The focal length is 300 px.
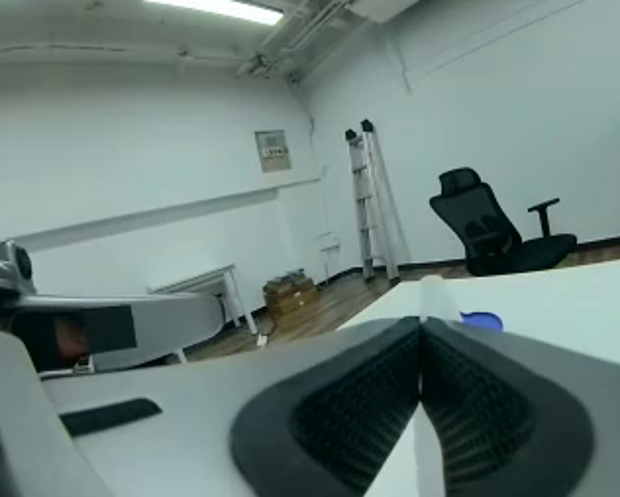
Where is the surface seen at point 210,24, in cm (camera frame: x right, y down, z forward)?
(-127.6, -232.5, 284.0)

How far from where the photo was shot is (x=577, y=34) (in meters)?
1.262

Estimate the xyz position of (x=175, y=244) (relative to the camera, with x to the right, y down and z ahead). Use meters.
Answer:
(-1.438, -0.007, 3.341)

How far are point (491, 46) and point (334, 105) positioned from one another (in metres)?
2.226

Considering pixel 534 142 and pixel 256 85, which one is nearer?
pixel 534 142

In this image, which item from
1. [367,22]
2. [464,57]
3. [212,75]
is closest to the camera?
[464,57]

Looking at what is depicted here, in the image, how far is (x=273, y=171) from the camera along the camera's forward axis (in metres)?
3.916

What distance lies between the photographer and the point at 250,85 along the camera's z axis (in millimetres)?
3728

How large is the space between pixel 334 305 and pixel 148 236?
6.699 ft

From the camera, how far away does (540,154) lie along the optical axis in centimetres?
188.3

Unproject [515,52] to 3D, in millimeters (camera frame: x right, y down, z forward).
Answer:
(1652, -1660, 1738)

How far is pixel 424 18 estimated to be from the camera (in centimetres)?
231.4

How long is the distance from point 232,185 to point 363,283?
1.946 m

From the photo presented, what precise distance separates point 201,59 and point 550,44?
12.239ft

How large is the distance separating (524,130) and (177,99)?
3.692m

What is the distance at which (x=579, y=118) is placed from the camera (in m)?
1.512

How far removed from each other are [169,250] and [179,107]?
1561 mm

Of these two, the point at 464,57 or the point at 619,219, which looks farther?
the point at 464,57

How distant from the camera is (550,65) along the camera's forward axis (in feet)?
5.064

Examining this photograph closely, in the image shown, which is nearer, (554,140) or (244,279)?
(554,140)

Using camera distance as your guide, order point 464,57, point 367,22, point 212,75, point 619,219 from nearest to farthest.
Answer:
point 619,219 < point 464,57 < point 367,22 < point 212,75

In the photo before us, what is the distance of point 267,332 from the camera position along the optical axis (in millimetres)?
3090

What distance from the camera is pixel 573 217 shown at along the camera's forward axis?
1.823 m
